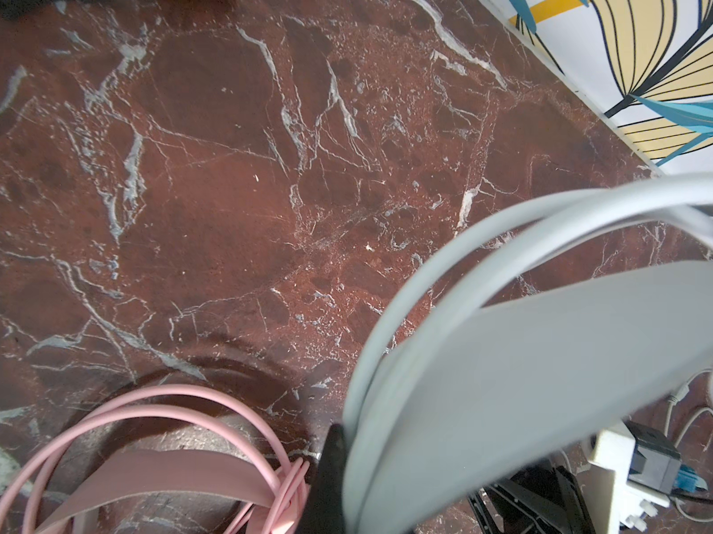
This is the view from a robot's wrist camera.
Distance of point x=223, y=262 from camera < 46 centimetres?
Yes
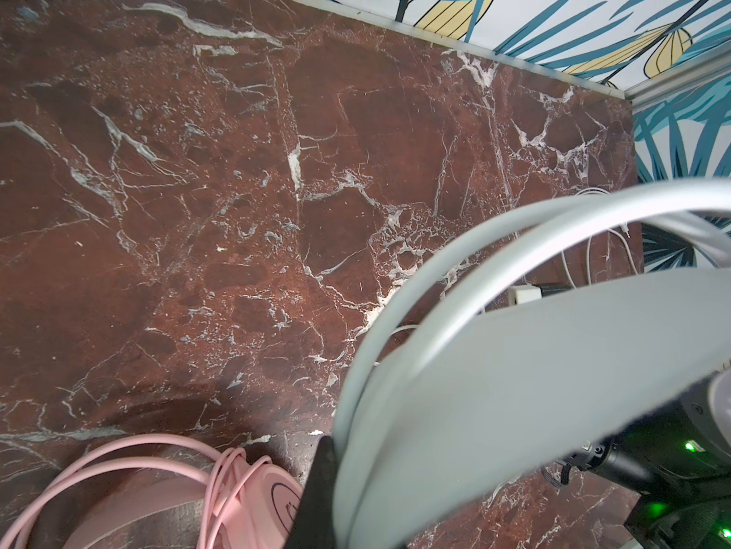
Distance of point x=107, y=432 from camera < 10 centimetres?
No
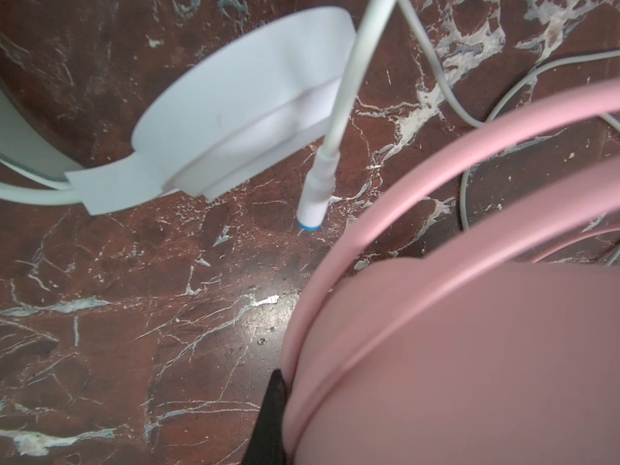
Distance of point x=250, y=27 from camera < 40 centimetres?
Yes
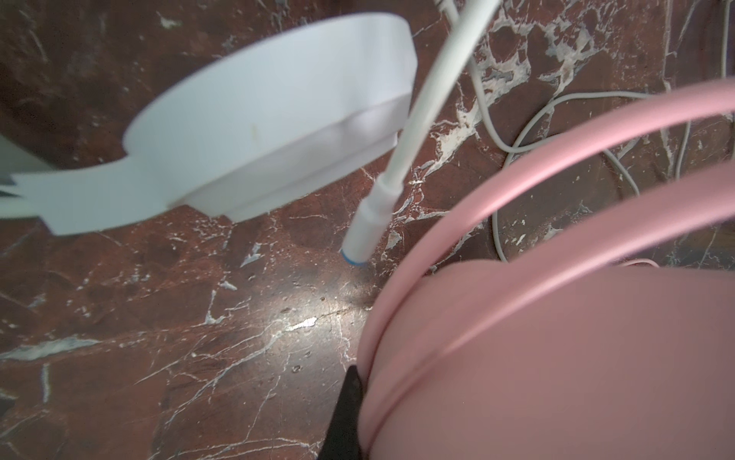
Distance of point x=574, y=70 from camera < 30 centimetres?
Yes
